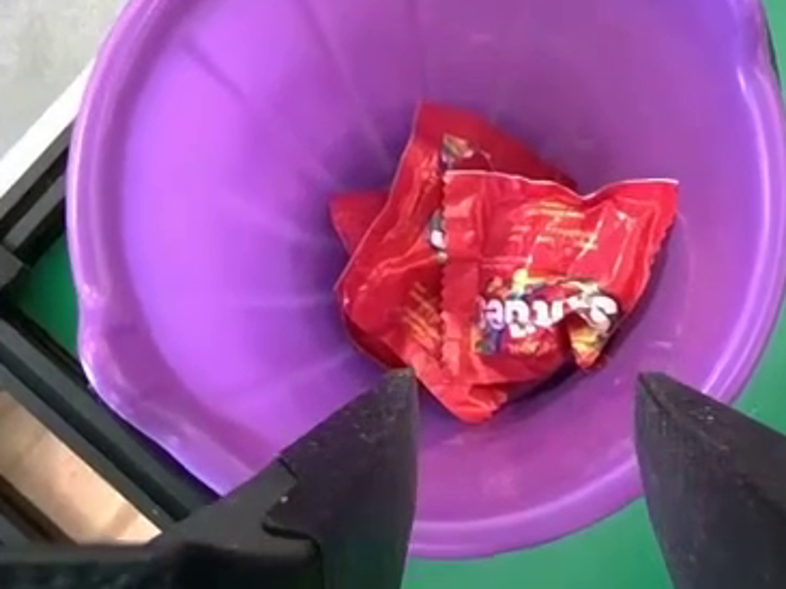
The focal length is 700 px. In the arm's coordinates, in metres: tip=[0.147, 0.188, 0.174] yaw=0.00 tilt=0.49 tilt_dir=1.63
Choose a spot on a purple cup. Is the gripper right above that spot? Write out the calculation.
Purple cup: at (514, 3)
Going straight down, the gripper lands at: (510, 390)
Offset right in the image ≈ 0.001 m
Offset up in the image ≈ 0.113 m
Image right, in the arm's axes = (cos(yaw), sin(yaw)) = (cos(0.00), sin(0.00)) = (1.000, 0.000)
Image up, in the arm's axes = (-sin(yaw), cos(yaw)) = (0.000, 1.000)
Move = offset right * image right + offset up * image up = 0.001 * (1.000, 0.000) + 0.113 * (0.000, 1.000) = (0.001, 0.113) m
Target = tip + move = (0.147, 0.188) + (0.001, 0.113) = (0.148, 0.301) m
Length of the move = sqrt(0.001^2 + 0.113^2) = 0.113 m
Lined up (within 0.02 m)? 0.113 >= 0.02, so no
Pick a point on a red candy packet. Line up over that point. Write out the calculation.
Red candy packet: at (389, 280)
Going straight down, the gripper lands at: (510, 390)
Offset right in the image ≈ -0.040 m
Offset up in the image ≈ 0.037 m
Image right, in the arm's axes = (cos(yaw), sin(yaw)) = (cos(0.00), sin(0.00)) = (1.000, 0.000)
Image up, in the arm's axes = (-sin(yaw), cos(yaw)) = (0.000, 1.000)
Move = offset right * image right + offset up * image up = -0.040 * (1.000, 0.000) + 0.037 * (0.000, 1.000) = (-0.040, 0.037) m
Target = tip + move = (0.147, 0.188) + (-0.040, 0.037) = (0.107, 0.225) m
Length of the move = sqrt((-0.040)^2 + 0.037^2) = 0.054 m
Lined up already (within 0.02 m)? 0.054 >= 0.02, so no
